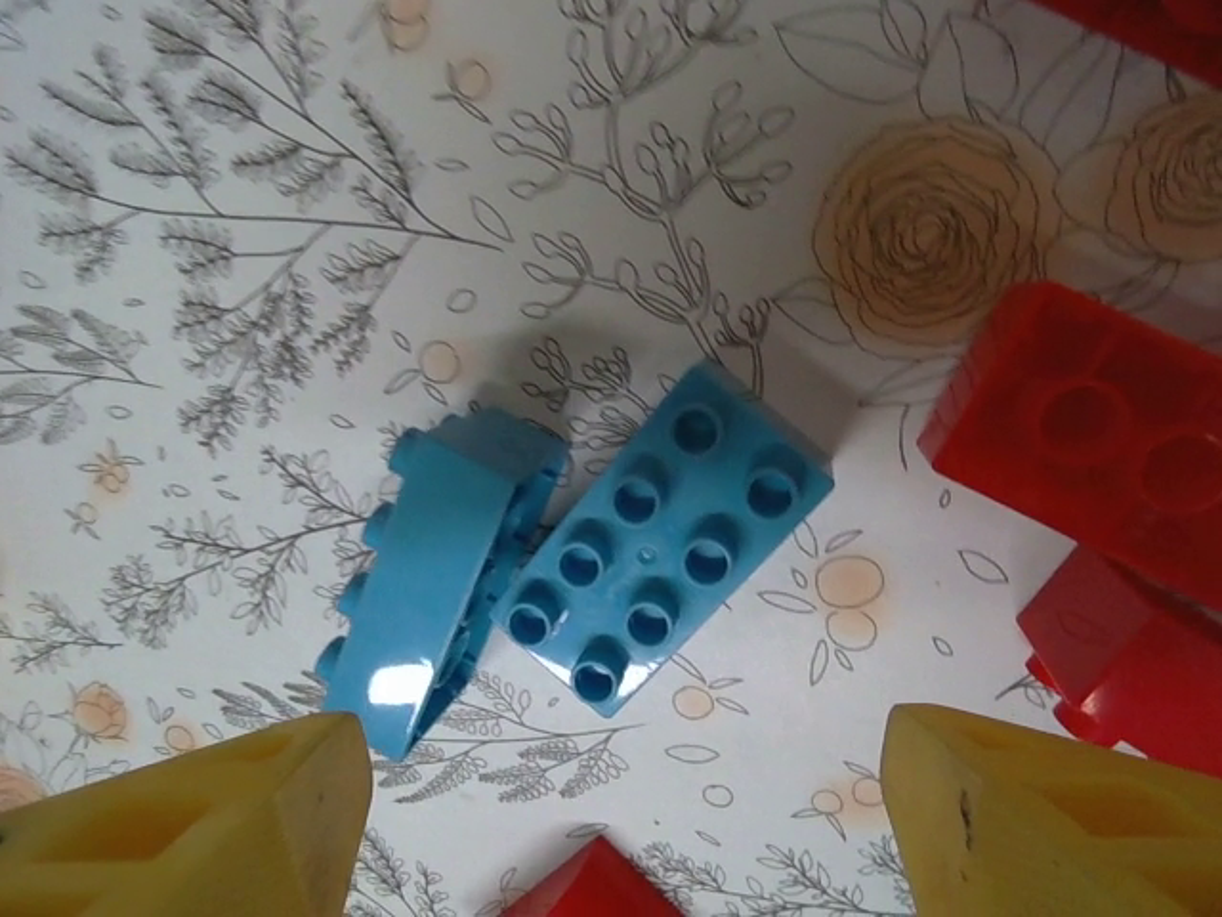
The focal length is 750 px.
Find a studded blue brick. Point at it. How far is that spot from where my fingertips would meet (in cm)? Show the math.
Where the fingertips would meet: at (626, 742), depth: about 9.3 cm
Studded blue brick: at (715, 478), depth: about 12.7 cm
Forward = object depth - fingertip depth = 12.7 - 9.3 = 3.4 cm
Right of the fingertips: about 1.6 cm
Down from the fingertips: about -3.2 cm
Total distance = sqrt(forward^2 + right^2 + down^2) = sqrt(3.4^2 + 1.6^2 + (-3.2)^2) = 4.9 cm
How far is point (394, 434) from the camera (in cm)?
16.2
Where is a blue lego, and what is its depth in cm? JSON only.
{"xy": [482, 472], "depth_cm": 12.4}
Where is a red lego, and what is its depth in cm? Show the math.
Pixel: (1075, 415)
Opposite edges: (1064, 533), (1165, 334)
Size in pixels = sqrt((1165 - 1064)^2 + (533 - 334)^2) = 223 px
Real size: about 3.2 cm
Distance from the camera = focal length * real size / size in pixels = 750 * 3.2 / 223 = 10.8 cm
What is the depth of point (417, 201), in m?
0.150
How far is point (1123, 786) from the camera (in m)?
0.070
